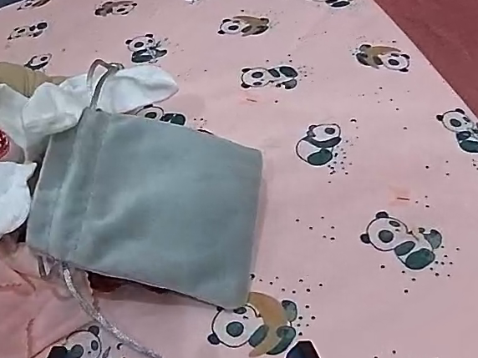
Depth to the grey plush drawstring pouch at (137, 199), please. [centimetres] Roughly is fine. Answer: 21
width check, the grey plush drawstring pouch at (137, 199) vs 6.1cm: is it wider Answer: Yes
